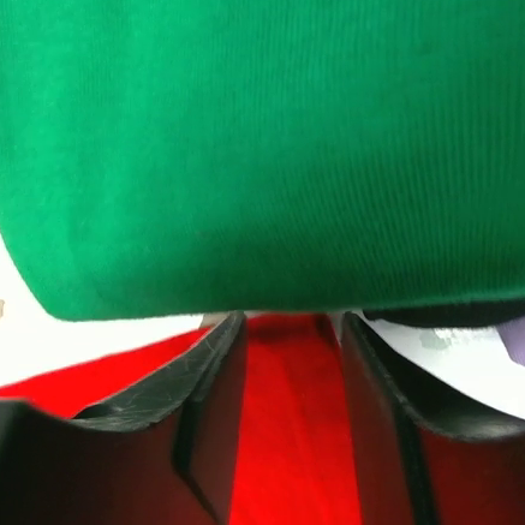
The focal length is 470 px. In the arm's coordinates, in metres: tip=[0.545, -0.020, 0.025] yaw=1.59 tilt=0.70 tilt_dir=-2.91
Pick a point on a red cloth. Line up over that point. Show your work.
Red cloth: pixel (293, 483)
Going straight down, the gripper lands at: (296, 318)
Error right in the image ~ -0.001 m
Error up in the image ~ -0.064 m
Image right, in the arm's axes = (cos(yaw), sin(yaw)) = (cos(1.59), sin(1.59)) = (-0.019, 1.000)
Image up, in the arm's axes = (-sin(yaw), cos(yaw)) = (-1.000, -0.019)
Move = error right * image right + error up * image up = -0.001 * (-0.019, 1.000) + (-0.064) * (-1.000, -0.019) = (0.064, 0.000) m
Target = tip + move = (0.545, -0.020) + (0.064, 0.000) = (0.609, -0.020) m
Length of the move = sqrt(0.064**2 + 0.000**2) = 0.064 m
Lined up already (within 0.02 m)? 0.064 >= 0.02, so no
